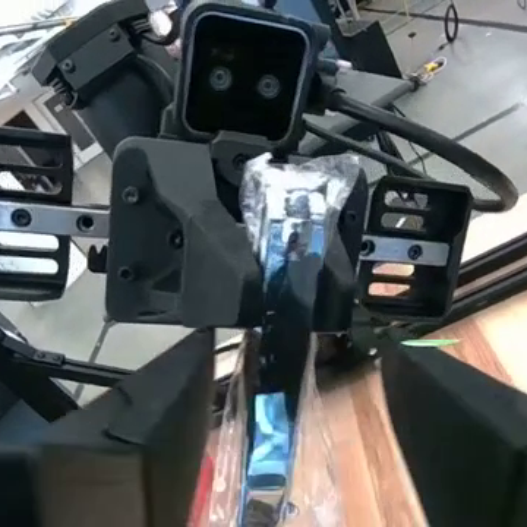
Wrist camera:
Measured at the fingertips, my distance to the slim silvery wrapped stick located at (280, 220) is 3.2 centimeters.
